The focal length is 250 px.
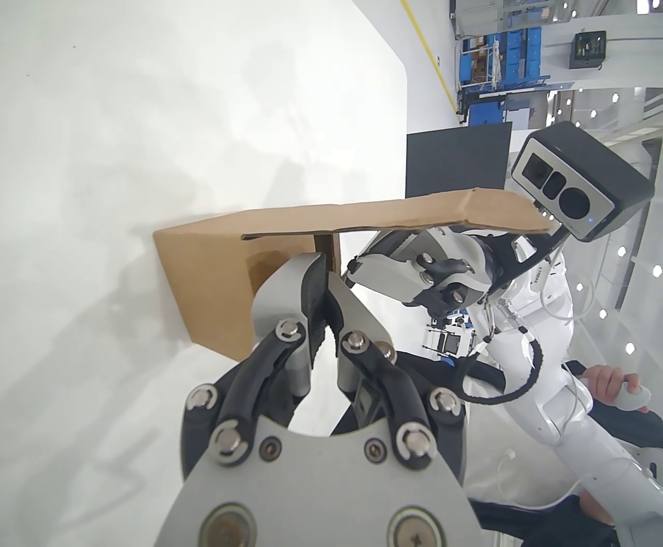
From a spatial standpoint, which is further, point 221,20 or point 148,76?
point 221,20

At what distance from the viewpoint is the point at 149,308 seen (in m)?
0.147

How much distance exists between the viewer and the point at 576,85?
4.360m

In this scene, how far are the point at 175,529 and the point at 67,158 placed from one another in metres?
0.153

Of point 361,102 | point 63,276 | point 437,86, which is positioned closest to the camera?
point 63,276

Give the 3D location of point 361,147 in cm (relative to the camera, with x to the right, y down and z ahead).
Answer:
(5.5, -18.6, 35.3)

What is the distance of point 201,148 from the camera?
16.2cm

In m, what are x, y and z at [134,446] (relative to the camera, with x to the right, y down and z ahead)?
(-0.117, 0.106, 0.144)

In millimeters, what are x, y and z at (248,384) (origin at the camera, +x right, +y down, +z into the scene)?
(-22, 31, 71)

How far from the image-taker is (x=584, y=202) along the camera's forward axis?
0.124 m

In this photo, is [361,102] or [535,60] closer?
[361,102]

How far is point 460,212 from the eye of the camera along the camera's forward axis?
0.097 metres

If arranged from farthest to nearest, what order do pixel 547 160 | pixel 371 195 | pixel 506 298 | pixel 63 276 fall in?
pixel 371 195, pixel 506 298, pixel 547 160, pixel 63 276

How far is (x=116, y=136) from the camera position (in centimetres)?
12.2

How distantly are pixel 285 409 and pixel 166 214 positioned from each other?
0.135 metres

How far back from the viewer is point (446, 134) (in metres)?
0.946

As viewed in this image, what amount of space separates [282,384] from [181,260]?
9.9 centimetres

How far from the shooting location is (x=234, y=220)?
0.504ft

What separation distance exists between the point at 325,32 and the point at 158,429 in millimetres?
389

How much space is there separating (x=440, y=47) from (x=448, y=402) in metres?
5.027

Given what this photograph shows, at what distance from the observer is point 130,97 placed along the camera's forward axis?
0.124 meters

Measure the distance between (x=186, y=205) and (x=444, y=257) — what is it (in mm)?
175

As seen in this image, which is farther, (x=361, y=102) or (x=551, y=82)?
(x=551, y=82)
